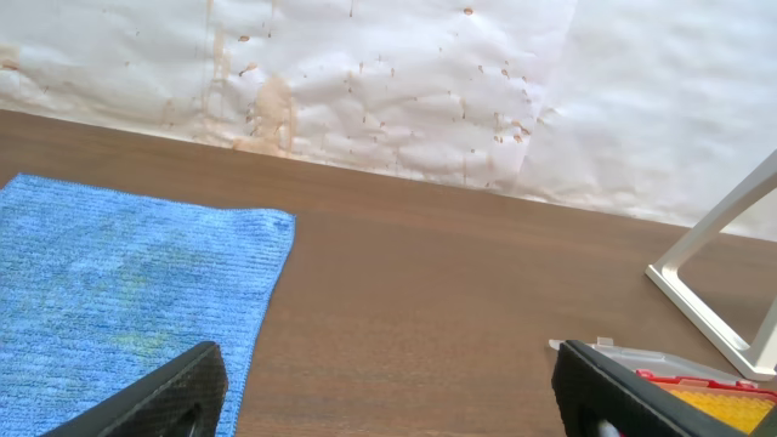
With the cloth seen at <123, 308> as the reference, the tip box seen at <698, 395> lies to the right in the picture.
The vertical direction in the picture that takes the cloth seen at <123, 308> to the tip box seen at <698, 395> is down.
